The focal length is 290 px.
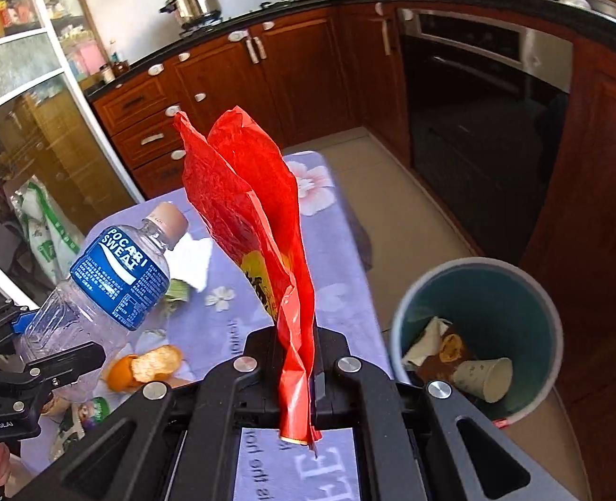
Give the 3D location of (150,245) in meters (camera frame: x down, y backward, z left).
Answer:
(-0.003, -0.167, 0.101)

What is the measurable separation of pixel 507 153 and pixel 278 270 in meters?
0.622

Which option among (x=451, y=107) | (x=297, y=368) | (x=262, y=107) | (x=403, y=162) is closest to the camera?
(x=297, y=368)

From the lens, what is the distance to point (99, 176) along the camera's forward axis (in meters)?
1.062

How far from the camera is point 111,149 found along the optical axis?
1.132 metres

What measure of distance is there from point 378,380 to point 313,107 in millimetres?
1418

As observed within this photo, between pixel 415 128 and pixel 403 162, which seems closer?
pixel 415 128

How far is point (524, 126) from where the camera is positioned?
399 millimetres

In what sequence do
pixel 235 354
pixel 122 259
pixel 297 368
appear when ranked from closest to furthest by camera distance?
pixel 297 368, pixel 122 259, pixel 235 354

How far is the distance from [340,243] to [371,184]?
0.885m

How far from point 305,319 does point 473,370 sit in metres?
0.424

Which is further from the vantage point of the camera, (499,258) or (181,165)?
(181,165)

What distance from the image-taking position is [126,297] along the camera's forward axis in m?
0.150

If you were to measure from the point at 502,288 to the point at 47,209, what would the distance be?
1.383 metres

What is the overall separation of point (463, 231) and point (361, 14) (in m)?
0.849

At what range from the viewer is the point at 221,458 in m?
0.046

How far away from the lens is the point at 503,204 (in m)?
0.566

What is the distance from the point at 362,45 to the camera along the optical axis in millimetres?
944

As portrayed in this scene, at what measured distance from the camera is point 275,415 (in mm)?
69

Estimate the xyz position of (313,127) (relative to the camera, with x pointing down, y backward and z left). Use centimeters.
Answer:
(-61.6, -137.4, -3.0)

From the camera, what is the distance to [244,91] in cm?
116.1

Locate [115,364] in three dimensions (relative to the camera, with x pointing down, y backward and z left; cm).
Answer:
(14.1, -27.3, 22.8)

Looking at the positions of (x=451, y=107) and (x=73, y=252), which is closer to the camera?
(x=451, y=107)
